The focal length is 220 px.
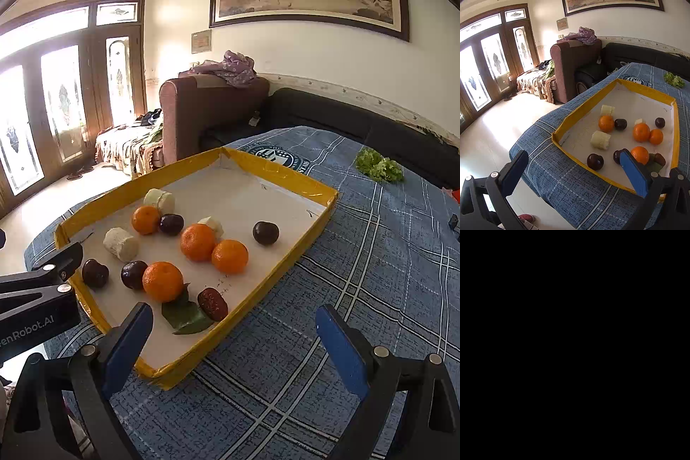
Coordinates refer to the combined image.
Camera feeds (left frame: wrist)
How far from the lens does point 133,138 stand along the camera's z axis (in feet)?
5.79

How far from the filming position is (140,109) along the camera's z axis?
275.6 cm

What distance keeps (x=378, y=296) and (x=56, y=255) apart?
0.29 meters

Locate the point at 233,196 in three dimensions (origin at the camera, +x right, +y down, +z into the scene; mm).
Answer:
(5, -50, 324)

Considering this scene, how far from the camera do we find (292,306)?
0.19 m

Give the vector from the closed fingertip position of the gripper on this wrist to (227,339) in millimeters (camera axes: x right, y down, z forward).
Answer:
(-6, 46, 38)

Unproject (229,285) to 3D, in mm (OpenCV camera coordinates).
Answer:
(-1, 53, 205)

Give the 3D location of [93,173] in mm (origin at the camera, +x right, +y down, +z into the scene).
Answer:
(-1611, -691, 2160)

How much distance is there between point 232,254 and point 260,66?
2087 mm

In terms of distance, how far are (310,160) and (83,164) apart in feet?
10.00

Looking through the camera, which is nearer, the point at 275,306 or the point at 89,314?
the point at 89,314

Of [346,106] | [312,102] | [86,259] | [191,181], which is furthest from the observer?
[312,102]

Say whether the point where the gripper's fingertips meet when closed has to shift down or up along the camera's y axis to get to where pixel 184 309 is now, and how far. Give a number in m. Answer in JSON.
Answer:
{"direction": "down", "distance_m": 0.022}

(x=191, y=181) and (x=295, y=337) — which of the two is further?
(x=191, y=181)

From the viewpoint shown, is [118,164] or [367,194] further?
[118,164]

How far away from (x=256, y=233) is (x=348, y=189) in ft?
0.76

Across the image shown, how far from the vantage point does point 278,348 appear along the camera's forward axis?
0.16 metres

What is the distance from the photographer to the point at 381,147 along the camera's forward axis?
1.10 meters

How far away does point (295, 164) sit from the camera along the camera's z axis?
1.390ft

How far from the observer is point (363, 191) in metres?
0.37

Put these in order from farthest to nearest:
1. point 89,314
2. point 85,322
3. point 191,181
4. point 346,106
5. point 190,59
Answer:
point 190,59
point 346,106
point 191,181
point 85,322
point 89,314

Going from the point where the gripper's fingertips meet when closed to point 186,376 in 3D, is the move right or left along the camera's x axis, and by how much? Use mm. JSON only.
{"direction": "left", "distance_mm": 38}

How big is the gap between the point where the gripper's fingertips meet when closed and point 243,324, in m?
0.06

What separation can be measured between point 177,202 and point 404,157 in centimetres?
147.8

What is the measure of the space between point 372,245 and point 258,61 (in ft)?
6.73

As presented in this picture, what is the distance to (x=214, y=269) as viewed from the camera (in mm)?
217

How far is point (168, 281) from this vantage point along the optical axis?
0.566ft
